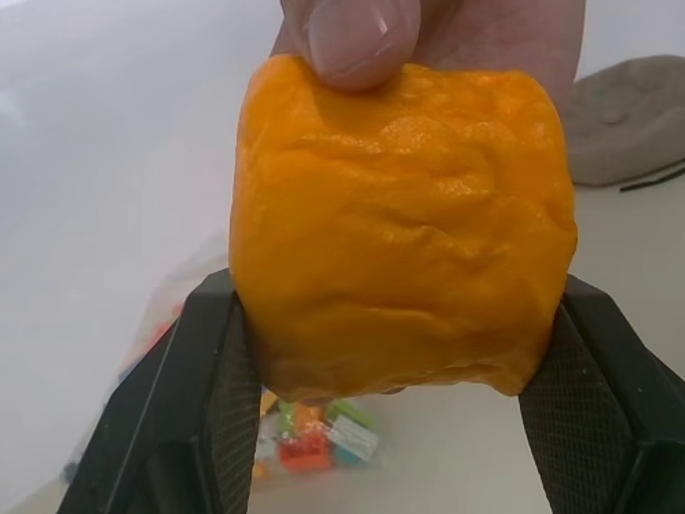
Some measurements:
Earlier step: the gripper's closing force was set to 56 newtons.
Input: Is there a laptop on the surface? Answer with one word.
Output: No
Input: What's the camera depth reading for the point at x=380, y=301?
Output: 7.6 cm
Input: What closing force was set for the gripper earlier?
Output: The closing force was set to 56 newtons.
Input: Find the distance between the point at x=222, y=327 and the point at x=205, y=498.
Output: 2.1 cm
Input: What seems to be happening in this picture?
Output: A person's hand seems to be holding an item between the gripper's jaws, as if handing it over or having it grasped.
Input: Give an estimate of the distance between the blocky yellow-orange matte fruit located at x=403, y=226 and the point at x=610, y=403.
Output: 3.4 cm
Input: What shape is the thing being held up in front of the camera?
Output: It is roughly a square block with rounded corners and a lumpy surface.
